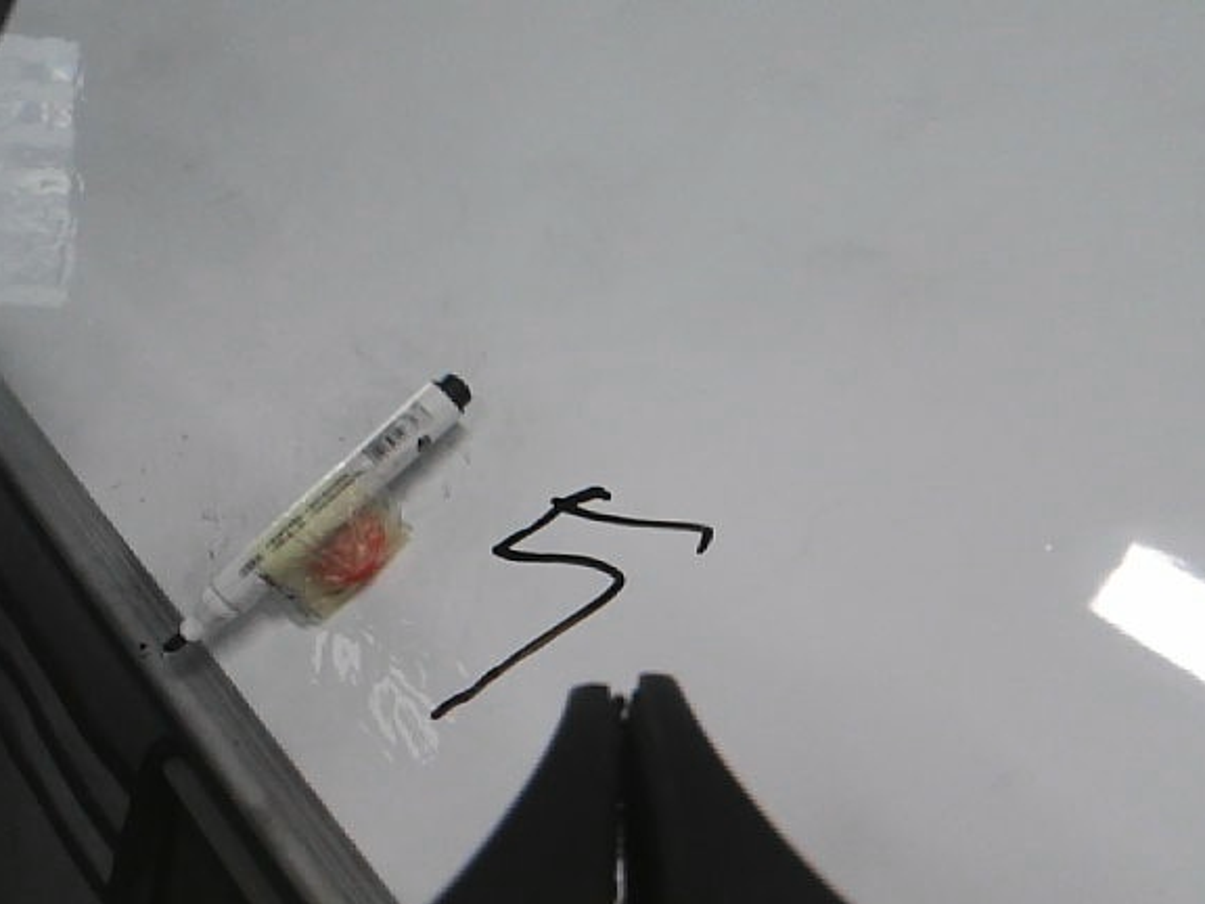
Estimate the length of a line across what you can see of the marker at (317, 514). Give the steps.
Real size ≈ 13.5 cm
Edge pixels: (167, 650), (464, 382)
Size in pixels = √((464 − 167)² + (650 − 382)²) = 400 px
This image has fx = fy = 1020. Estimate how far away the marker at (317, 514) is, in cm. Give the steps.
Depth = focal length × real size / size in pixels = 1020 × 13.5 / 400 = 34.4 cm
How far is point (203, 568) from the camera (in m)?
0.38
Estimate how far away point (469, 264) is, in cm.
41.5
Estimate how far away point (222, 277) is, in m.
0.45
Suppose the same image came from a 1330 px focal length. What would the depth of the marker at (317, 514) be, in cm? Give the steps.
Depth = focal length × real size / size in pixels = 1330 × 13.5 / 400 = 44.9 cm
